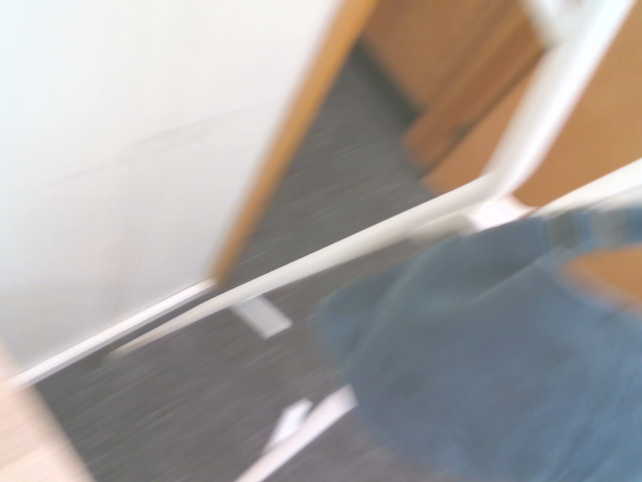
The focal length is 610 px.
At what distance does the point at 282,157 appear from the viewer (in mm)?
986

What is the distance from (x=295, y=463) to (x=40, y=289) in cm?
87.8

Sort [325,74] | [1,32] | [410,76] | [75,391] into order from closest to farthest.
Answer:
[1,32] → [325,74] → [75,391] → [410,76]

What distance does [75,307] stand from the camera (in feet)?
3.445

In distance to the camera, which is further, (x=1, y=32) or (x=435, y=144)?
(x=435, y=144)

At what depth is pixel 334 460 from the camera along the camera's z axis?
1571 mm

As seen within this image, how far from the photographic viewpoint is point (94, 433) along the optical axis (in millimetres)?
1397

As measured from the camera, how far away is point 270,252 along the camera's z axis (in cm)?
177.0

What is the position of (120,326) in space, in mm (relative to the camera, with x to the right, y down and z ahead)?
(-446, 202, 1354)

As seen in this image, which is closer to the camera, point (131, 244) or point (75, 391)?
point (131, 244)

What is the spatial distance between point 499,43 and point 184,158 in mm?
1262

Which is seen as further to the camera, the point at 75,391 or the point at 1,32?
the point at 75,391

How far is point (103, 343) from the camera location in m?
1.403

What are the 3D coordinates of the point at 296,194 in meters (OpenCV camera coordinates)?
(-0.081, -0.128, 1.888)

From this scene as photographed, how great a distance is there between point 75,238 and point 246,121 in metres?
0.274

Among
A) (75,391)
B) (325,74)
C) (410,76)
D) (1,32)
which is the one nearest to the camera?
(1,32)

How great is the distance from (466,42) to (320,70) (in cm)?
119.3

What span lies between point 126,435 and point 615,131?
4.590ft

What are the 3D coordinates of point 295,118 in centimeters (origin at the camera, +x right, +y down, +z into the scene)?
(-3.9, -17.1, 89.1)

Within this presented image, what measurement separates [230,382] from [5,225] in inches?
37.89

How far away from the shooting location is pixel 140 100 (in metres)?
0.627

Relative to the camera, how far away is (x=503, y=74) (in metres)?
1.792

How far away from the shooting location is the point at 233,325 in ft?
5.297
